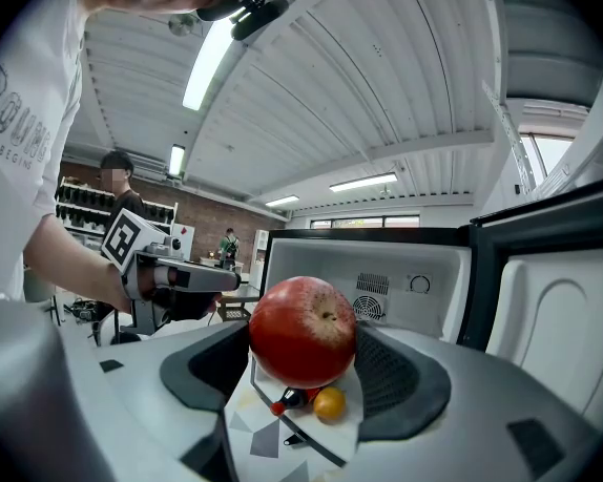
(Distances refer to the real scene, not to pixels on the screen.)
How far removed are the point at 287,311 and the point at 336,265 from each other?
0.421 metres

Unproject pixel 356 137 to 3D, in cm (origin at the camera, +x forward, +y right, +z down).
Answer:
(190.5, 76.0, -143.2)

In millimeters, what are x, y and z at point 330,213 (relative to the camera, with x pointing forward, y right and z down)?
(4616, 853, -807)

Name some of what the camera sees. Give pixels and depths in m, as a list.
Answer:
- apple (303, 330): 0.077 m

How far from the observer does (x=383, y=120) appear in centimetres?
151.0

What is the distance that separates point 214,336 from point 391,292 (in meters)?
0.409

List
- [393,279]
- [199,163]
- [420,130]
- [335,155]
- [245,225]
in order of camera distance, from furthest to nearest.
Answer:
[245,225], [199,163], [335,155], [420,130], [393,279]

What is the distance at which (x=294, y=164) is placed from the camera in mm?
2828

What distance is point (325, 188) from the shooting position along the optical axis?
11.707ft

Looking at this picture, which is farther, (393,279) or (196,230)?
(196,230)

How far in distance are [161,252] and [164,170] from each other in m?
4.395

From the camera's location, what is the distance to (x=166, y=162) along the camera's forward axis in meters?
2.778

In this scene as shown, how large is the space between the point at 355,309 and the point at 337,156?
260.4cm

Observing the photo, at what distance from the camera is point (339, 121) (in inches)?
66.42

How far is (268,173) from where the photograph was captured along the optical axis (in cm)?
330.9

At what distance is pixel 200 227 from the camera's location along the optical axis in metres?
3.909

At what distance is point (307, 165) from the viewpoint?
2818 mm

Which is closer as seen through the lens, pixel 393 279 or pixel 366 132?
pixel 393 279
